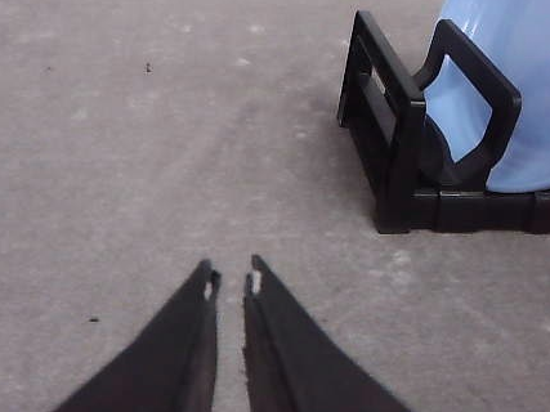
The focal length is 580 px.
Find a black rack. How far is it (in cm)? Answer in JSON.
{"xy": [425, 189], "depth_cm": 30.9}
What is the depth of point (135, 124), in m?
0.39
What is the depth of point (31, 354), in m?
0.24
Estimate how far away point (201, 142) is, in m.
0.38
